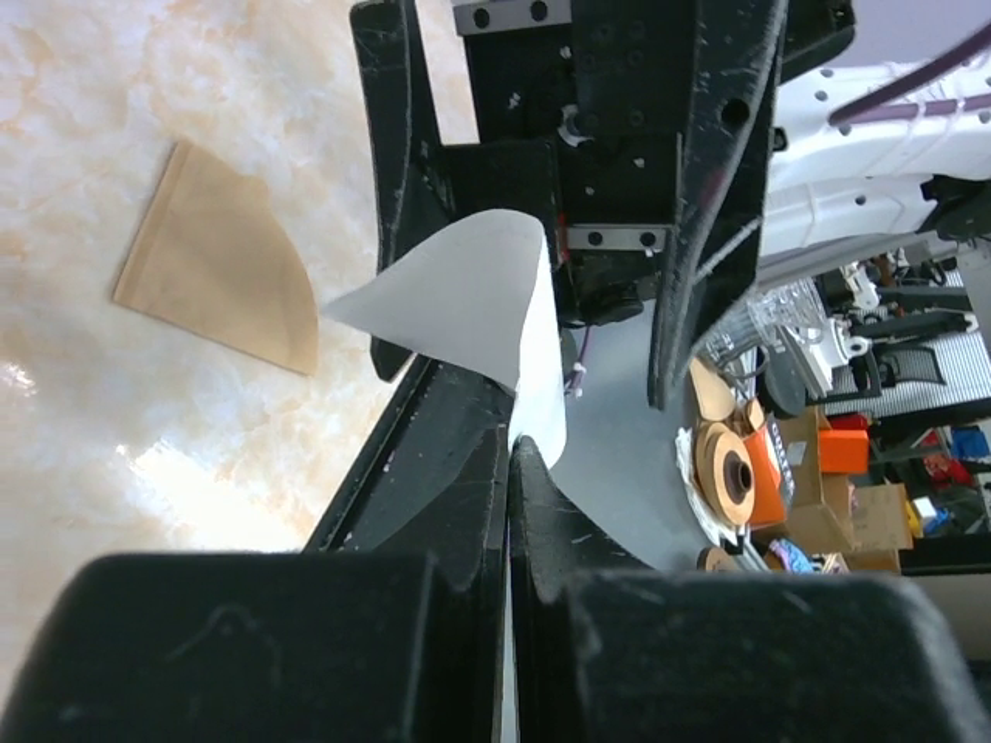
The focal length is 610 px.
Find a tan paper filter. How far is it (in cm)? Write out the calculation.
Position in the image: (214, 270)
Opposite edges: (144, 219), (310, 284)
Size in pixels = sqrt((310 - 144)**2 + (284 - 219)**2) = 178 px
Actual size ~ 10.1 cm
Depth = focal length * actual size / size in pixels = 610 * 10.1 / 178 = 34.6 cm
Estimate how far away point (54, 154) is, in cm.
30.1
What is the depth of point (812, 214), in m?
0.44
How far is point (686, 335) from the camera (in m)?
0.17
